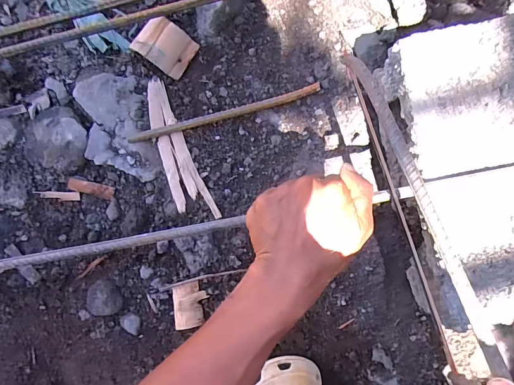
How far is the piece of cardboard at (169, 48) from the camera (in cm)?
47.1
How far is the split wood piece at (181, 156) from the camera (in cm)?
46.8
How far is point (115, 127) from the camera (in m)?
0.457
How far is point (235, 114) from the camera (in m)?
0.460
